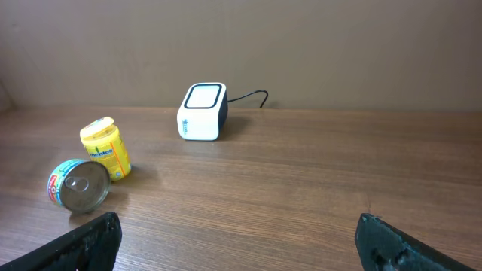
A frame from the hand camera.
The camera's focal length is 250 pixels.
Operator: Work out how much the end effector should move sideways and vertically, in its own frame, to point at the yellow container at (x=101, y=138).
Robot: Left 0.218 m, down 0.093 m
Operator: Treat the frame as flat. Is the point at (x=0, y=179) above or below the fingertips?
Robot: Above
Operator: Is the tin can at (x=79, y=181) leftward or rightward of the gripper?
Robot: Left
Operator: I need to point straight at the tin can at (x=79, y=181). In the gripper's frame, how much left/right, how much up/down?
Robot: Left 0.224 m, down 0.129 m
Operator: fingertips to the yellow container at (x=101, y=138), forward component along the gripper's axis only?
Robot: About 0.271 m
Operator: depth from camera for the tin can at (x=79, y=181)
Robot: About 0.339 m
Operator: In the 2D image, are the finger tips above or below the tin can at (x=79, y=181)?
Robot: Below
